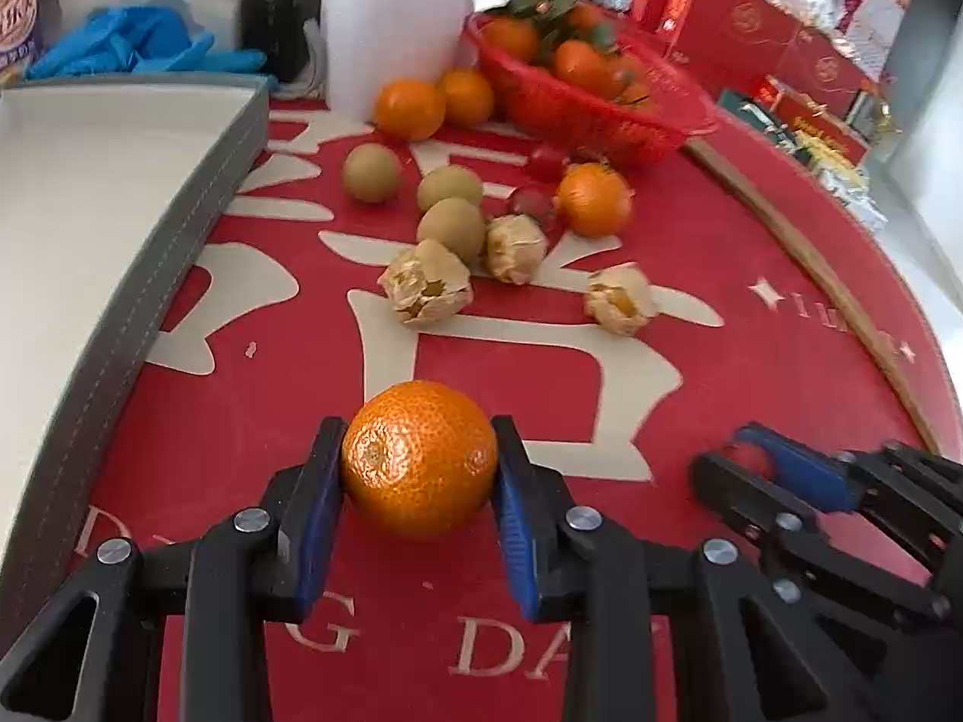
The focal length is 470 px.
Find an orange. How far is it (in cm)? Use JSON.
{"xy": [420, 458], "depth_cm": 9.5}
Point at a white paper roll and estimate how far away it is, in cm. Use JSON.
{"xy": [395, 2], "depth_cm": 19.3}
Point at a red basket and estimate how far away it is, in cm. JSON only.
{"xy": [551, 109], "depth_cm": 22.0}
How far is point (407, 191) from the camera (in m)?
0.210
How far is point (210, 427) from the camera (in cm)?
13.3
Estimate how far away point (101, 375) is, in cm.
11.2
